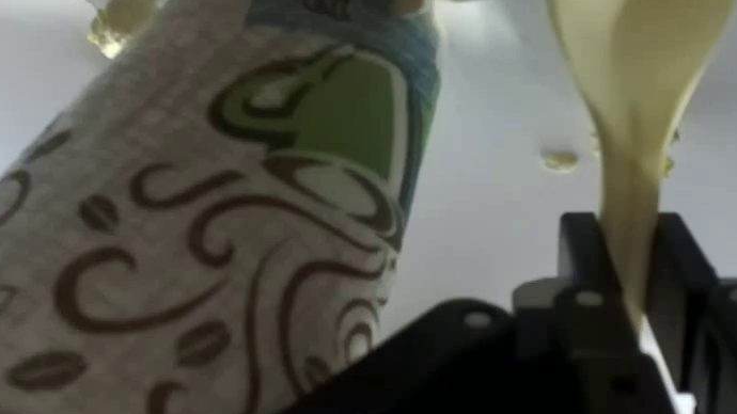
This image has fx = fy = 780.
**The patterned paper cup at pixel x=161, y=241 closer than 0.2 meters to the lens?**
yes

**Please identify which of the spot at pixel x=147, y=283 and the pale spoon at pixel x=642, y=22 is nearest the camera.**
spot at pixel x=147, y=283

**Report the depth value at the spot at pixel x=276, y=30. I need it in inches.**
5.8

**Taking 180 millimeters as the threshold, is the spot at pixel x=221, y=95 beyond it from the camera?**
no

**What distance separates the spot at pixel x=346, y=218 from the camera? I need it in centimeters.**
13.8

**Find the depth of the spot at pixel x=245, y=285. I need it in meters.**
0.122

